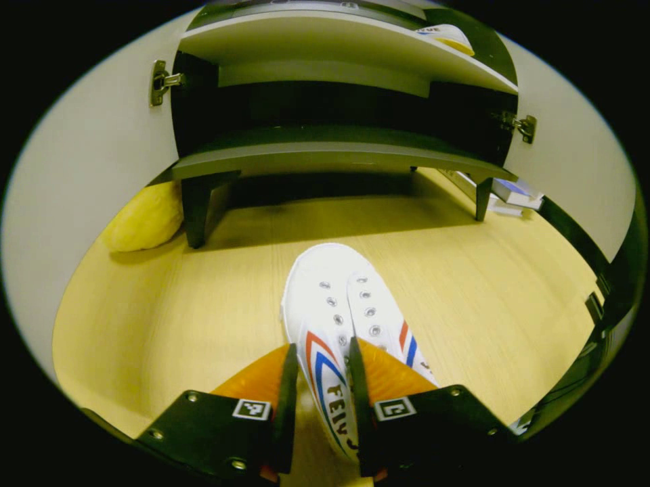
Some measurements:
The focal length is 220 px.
Input: If you measured straight from pixel (x=467, y=170) to the floor at (x=251, y=297) with a ruler, what would you get in inches?
Output: 10.7 inches.
Input: Find the real distance, not the image one, between pixel (x=195, y=331) and pixel (x=140, y=227). Report lengths in inches.
Output: 5.9 inches.
Input: Give me the direct distance from pixel (x=161, y=276) to pixel (x=480, y=219). Report lengths in inches.
Output: 17.7 inches.
Input: Report the depth value at the floor at (x=251, y=297). Report lengths in inches.
Output: 6.9 inches.
